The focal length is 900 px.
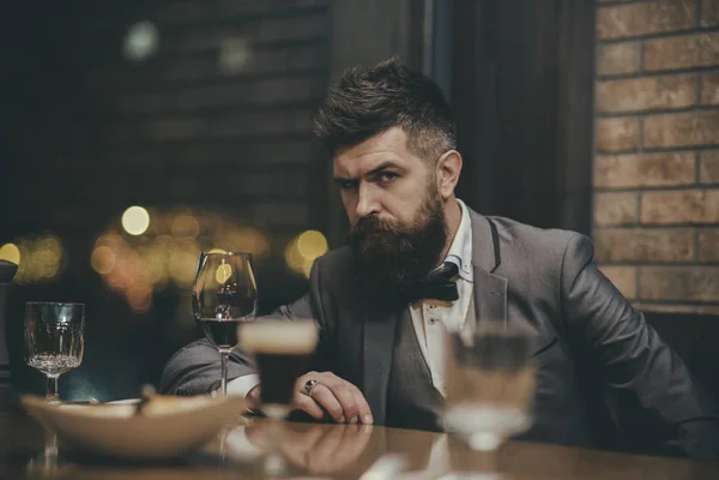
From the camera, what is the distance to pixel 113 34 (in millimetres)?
4035

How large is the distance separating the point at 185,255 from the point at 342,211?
3.89ft

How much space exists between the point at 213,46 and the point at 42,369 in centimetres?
231

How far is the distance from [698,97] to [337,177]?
1.03m

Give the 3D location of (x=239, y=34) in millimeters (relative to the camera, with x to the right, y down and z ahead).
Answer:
(-483, -823, 3588)

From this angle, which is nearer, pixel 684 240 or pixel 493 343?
pixel 493 343

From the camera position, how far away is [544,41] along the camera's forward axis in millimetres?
2576

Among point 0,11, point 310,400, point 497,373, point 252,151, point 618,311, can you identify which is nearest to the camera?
point 497,373

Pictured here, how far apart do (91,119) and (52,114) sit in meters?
0.25

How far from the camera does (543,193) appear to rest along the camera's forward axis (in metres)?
2.55

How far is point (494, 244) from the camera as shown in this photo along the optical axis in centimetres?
212

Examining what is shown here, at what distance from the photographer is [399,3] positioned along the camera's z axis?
2.79m

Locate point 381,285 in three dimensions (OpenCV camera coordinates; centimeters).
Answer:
(5, 11, 211)

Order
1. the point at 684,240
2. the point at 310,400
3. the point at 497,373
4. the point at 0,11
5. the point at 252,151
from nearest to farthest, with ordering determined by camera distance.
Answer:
the point at 497,373, the point at 310,400, the point at 684,240, the point at 252,151, the point at 0,11

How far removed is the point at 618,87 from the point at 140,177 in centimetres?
218

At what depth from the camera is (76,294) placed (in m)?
3.95

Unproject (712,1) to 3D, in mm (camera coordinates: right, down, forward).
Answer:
(949, -640, 2408)

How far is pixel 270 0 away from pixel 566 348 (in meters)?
2.06

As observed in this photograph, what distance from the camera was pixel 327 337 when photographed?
224cm

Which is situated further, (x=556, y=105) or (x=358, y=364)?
(x=556, y=105)

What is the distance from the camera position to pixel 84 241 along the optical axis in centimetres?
399

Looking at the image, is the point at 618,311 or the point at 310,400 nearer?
the point at 310,400

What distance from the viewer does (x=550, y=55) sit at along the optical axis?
2.56 meters
